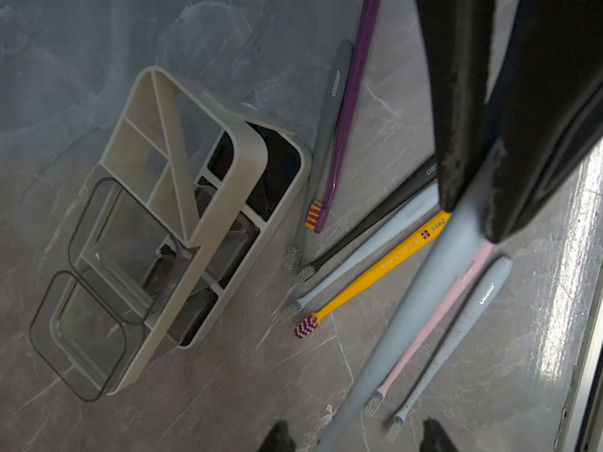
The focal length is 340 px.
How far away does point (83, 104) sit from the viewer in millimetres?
405

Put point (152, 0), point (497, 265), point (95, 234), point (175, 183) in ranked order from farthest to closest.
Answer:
point (152, 0), point (95, 234), point (497, 265), point (175, 183)

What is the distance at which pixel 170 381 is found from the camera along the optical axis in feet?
1.31

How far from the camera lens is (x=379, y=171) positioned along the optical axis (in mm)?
283

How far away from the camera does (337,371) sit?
316 millimetres

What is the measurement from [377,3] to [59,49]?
337mm

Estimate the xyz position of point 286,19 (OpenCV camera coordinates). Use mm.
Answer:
(-10, -163, 303)

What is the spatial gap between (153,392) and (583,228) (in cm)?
45.4

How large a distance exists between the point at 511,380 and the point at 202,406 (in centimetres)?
31.6

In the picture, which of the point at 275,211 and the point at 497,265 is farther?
the point at 275,211

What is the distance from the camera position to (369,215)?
0.940 ft

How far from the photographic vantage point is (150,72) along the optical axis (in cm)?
22.3

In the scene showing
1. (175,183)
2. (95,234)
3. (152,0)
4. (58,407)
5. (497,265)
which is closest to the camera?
(175,183)

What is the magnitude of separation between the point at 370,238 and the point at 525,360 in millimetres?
159

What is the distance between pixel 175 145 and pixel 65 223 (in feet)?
0.93

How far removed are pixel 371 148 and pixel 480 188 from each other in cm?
21.7

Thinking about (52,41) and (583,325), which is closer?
(583,325)

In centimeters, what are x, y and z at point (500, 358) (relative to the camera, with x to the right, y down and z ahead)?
(16.5, 10.3, 25.5)

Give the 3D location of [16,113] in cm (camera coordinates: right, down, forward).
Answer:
(-31.0, -11.5, 44.7)

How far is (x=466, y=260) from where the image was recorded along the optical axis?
0.08m

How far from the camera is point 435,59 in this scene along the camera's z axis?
0.06 meters

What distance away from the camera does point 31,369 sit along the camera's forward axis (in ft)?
1.62

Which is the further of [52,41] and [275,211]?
[52,41]
